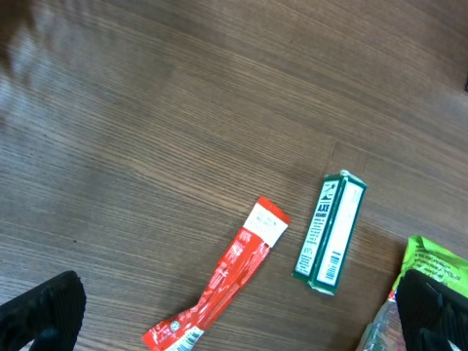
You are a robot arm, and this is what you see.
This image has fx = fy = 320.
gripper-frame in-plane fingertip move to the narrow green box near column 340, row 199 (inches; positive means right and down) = 3.2, 2.4
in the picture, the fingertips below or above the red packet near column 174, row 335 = above
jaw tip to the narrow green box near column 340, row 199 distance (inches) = 7.4
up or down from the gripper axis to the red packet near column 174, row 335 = down
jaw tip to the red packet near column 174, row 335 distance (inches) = 6.9
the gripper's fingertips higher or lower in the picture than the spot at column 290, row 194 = lower
